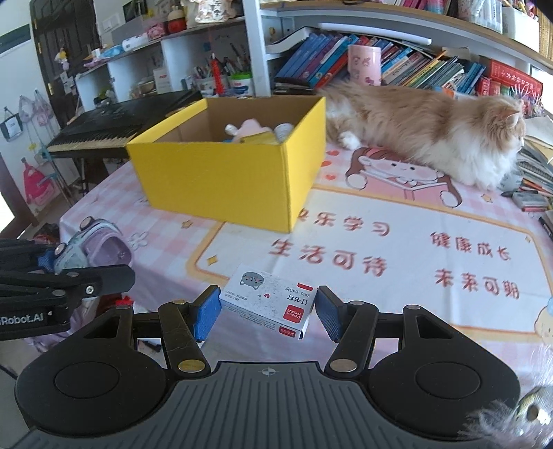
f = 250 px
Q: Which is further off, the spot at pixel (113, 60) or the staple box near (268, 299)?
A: The spot at pixel (113, 60) is the farther one.
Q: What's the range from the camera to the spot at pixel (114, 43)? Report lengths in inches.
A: Depth: 36.8 in.
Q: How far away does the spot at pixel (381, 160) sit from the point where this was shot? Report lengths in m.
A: It's about 0.429 m away.
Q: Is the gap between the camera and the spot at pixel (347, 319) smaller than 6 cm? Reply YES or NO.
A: NO
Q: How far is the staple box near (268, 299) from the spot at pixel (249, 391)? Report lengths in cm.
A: It comes to 7.9 cm.
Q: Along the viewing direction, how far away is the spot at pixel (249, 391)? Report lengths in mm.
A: Close to 49 mm.
